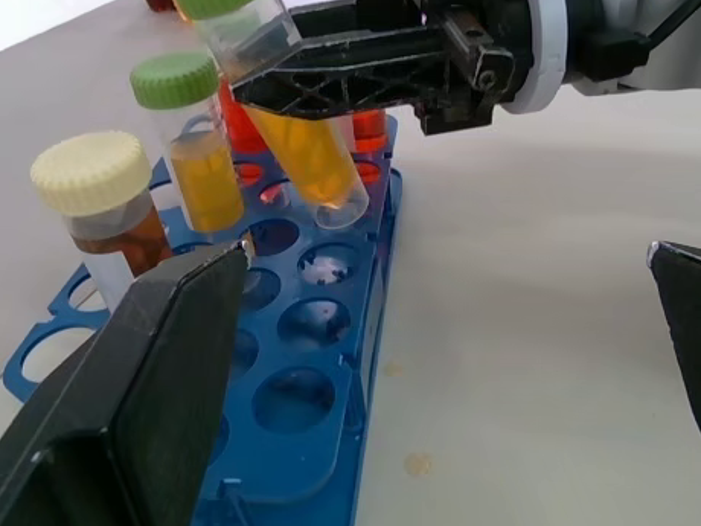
- What margin of depth does the spot at (200,153) have over the spot at (227,5)?
- 0.066 metres
- How far does the spot at (438,89) lie from the point of view of this shot?
- 0.210 metres
- distance from camera to the spot at (491,5)?
- 0.201 metres
- Estimate how far from the lens the spot at (291,406) is.
- 0.217 metres
- Not the pixel distance, the real one: how far is the spot at (227,5) from the spot at (116,151)?
- 0.061 metres
